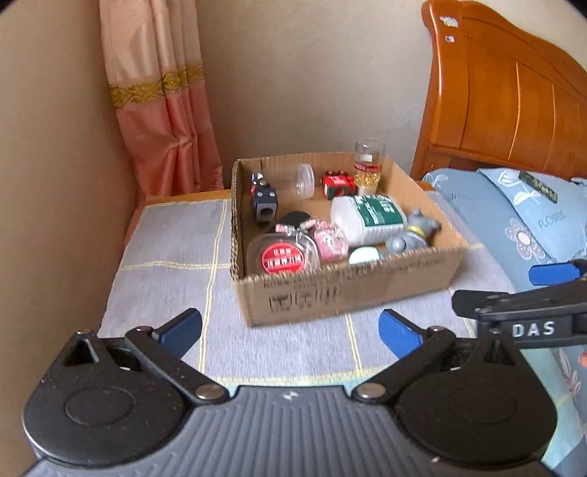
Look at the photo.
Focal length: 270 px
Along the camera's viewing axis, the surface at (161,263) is 33.0 cm out.
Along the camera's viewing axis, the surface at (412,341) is 9.8 cm out.
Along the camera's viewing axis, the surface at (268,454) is 4.1 cm out.
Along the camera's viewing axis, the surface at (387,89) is 78.3 cm out.
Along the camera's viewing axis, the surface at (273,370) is 24.0 cm out.
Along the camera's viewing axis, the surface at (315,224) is 33.4 cm out.
